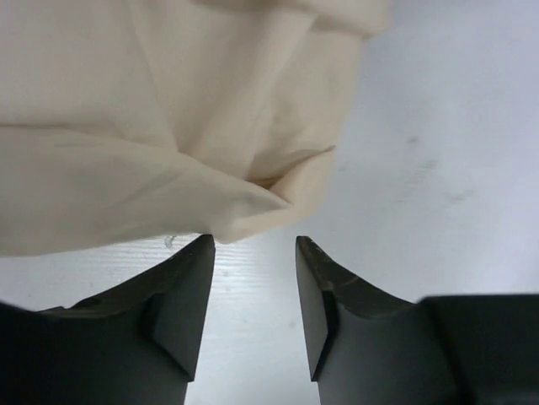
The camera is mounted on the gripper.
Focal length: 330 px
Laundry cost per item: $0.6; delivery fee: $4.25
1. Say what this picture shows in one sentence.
A piece of creased beige fabric lies on a shiny, pale surface in front of two dark gripper fingers.
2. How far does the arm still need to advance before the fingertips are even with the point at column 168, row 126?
0.079 metres
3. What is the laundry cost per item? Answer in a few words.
$0.6 per item
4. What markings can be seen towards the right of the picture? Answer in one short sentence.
There are a few faint grey smudges.
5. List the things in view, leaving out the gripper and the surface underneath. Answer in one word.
Cloth
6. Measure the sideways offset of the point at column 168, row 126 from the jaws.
0.055 metres to the left
